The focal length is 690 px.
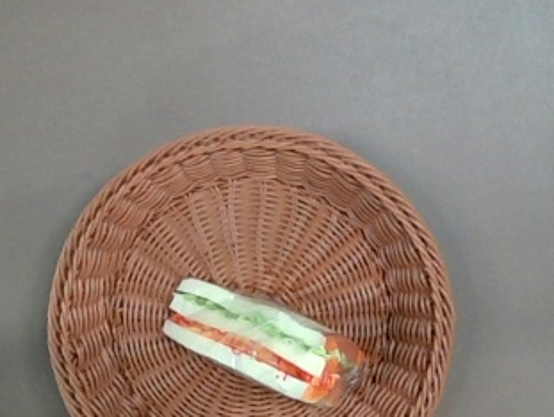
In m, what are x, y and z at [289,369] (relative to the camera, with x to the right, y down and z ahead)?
(0.008, 0.103, 0.436)

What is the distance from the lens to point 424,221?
1.822 feet

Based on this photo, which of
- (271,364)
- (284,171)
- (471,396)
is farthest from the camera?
(471,396)

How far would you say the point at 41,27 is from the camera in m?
0.525

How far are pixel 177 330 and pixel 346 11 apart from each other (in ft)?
0.897

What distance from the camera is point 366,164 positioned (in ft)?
1.624

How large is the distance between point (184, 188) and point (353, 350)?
0.566 feet

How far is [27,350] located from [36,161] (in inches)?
5.98

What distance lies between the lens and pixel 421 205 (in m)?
0.554

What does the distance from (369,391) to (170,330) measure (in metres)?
0.165

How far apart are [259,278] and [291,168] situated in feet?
0.293

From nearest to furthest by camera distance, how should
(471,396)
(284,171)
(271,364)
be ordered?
(271,364) → (284,171) → (471,396)

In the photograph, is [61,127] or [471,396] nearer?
[61,127]

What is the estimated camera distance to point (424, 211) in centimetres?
55.4

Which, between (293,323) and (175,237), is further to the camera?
(175,237)

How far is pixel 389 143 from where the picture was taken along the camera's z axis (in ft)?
1.800

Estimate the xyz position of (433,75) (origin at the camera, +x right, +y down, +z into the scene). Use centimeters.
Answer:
(12.0, -10.2, 54.7)

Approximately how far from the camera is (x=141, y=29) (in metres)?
0.530

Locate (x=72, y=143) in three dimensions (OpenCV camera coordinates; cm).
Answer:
(-16.0, -5.0, 53.2)

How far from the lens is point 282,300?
0.531 metres

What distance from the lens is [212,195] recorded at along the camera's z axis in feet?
1.740

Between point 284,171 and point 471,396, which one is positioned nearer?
point 284,171

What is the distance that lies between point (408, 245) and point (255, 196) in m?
0.120
